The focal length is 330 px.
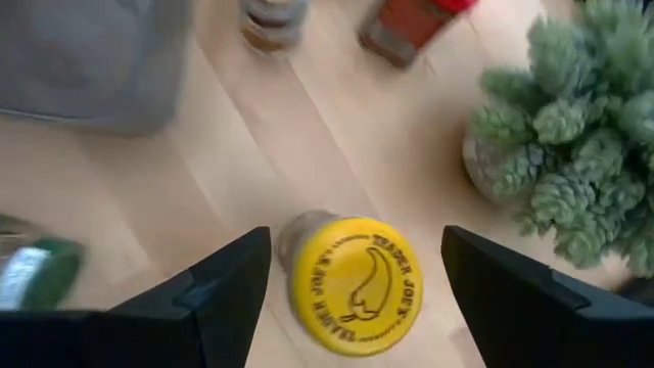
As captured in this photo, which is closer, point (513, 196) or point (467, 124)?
point (513, 196)

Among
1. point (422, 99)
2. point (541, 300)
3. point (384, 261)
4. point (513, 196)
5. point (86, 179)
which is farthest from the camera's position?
point (422, 99)

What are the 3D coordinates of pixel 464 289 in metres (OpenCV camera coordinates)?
(0.039, 0.030, 0.092)

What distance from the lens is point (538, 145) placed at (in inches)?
6.14

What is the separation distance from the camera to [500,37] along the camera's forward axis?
0.850ft

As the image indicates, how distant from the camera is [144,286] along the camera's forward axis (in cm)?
20.3

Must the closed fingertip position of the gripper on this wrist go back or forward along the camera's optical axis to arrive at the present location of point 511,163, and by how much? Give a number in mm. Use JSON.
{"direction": "forward", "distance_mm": 55}

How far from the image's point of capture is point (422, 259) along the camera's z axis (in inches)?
9.40

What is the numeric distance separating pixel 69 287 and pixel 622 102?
298 millimetres

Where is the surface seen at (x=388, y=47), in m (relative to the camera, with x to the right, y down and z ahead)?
(0.044, -0.093, 0.225)

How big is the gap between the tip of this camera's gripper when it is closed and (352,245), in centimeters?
1.2

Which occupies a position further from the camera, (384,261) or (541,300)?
(384,261)

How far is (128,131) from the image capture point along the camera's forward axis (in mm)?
206

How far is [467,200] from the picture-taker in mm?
247

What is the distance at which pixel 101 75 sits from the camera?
20.5 centimetres

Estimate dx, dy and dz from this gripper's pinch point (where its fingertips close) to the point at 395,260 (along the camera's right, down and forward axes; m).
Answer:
(0.016, 0.010, 0.014)

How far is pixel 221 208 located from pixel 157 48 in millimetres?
111

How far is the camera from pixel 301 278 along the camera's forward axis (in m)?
0.116

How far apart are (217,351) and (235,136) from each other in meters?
0.168

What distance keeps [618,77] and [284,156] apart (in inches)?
6.96

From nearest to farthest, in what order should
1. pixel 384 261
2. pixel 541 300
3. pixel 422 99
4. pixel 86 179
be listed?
pixel 541 300, pixel 384 261, pixel 86 179, pixel 422 99

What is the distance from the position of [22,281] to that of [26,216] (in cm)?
5.7

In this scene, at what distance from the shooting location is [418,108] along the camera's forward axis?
243 mm

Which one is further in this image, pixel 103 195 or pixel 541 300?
pixel 103 195

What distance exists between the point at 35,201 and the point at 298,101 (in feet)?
0.564

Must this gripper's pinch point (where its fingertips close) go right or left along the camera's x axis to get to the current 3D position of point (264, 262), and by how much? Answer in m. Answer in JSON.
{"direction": "left", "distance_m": 0.028}

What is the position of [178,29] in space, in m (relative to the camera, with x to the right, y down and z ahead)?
(-0.095, -0.101, 0.214)
